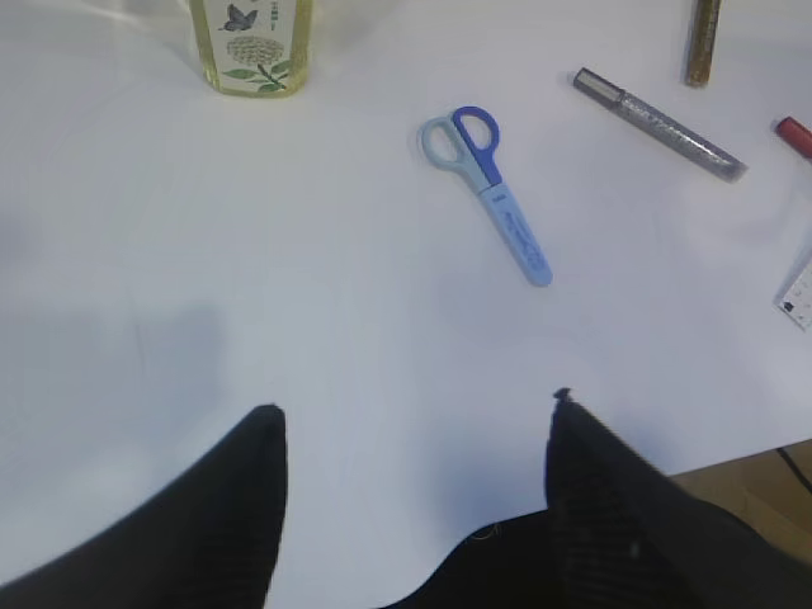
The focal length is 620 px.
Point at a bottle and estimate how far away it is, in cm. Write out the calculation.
Pixel: (251, 41)
Edge pixels: (199, 48), (307, 48)
Apparent size = 307 - 199 = 108 px
Physical size: about 5.6 cm
Distance = focal length * physical size / apparent size = 620 * 5.6 / 108 = 32.1 cm
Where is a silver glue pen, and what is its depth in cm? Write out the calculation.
Pixel: (610, 95)
Edge pixels: (576, 75), (739, 175)
Apparent size = sqrt((739 - 576)^2 + (175 - 75)^2) = 191 px
Physical size: about 12.8 cm
Distance = focal length * physical size / apparent size = 620 * 12.8 / 191 = 41.5 cm
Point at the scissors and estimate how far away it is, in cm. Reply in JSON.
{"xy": [475, 164], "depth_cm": 38.3}
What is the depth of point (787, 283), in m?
0.42
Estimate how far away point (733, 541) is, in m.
0.07
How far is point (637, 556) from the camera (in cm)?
8.0
